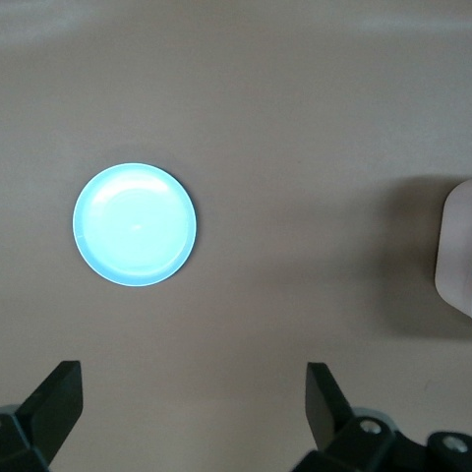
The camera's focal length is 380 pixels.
Q1. Gripper needs to go left or right to reach the light blue plate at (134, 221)?
A1. Left

Q2. Compute the distance along the gripper's forward axis from the finger tips to the light blue plate. (in inches) Round it. Write numbers in words.
A2. Seventeen inches

